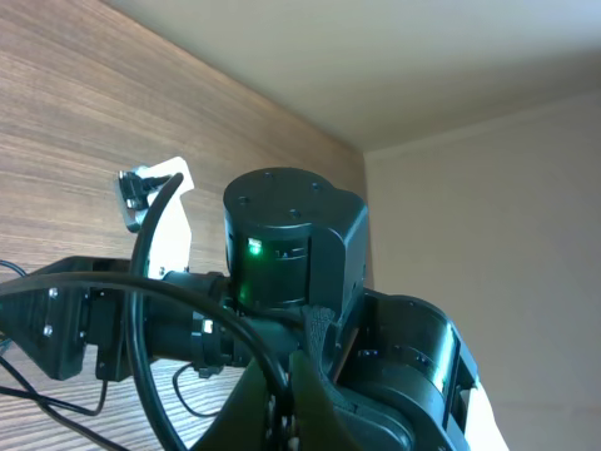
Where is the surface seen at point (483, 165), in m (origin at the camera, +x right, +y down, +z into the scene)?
(0.439, -0.143, 0.991)

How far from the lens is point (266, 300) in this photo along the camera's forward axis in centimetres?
20.7

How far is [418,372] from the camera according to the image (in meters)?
0.210

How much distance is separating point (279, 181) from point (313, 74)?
62.7cm

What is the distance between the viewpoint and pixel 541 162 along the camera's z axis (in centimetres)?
92.2

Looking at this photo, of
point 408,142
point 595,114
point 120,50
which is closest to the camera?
point 120,50

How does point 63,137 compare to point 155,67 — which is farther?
point 155,67

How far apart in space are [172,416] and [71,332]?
39.6 cm

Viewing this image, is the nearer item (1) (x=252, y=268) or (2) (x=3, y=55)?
(1) (x=252, y=268)

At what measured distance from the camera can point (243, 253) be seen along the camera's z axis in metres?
0.196

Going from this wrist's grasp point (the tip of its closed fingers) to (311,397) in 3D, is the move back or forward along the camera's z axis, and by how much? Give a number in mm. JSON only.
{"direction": "back", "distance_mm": 26}

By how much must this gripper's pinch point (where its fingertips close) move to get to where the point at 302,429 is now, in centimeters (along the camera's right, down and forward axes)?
(0.5, -0.4, -3.5)

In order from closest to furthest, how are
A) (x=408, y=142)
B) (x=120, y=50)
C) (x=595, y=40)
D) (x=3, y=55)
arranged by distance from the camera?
(x=3, y=55) → (x=120, y=50) → (x=595, y=40) → (x=408, y=142)

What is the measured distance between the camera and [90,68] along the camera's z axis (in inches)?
20.64

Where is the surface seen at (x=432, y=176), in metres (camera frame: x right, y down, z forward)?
(0.339, -0.127, 1.060)

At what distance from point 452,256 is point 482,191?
0.560 ft

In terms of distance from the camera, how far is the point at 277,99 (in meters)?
0.856

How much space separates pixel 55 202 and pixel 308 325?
398mm

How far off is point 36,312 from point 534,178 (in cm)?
98.7

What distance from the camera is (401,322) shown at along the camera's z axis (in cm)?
23.3

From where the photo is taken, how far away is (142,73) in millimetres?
591

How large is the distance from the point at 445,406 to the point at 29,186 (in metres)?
0.467

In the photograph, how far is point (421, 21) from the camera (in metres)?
0.659

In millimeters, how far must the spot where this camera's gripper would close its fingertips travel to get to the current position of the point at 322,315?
113

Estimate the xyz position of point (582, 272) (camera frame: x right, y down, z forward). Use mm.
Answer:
(580, 97, 853)

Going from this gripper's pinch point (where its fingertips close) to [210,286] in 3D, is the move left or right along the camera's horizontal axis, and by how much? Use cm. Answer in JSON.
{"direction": "left", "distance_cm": 4.7}

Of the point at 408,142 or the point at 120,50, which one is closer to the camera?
the point at 120,50
